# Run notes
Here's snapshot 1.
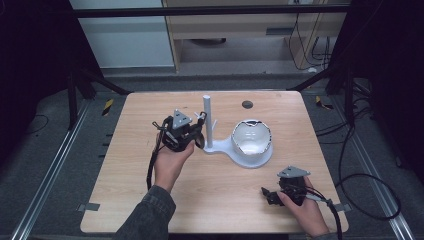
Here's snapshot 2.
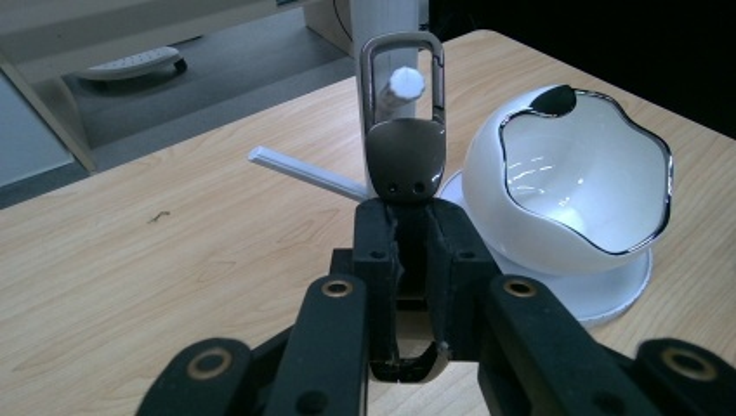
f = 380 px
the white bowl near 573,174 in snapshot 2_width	123 mm.
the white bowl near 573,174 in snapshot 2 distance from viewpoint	300 mm.
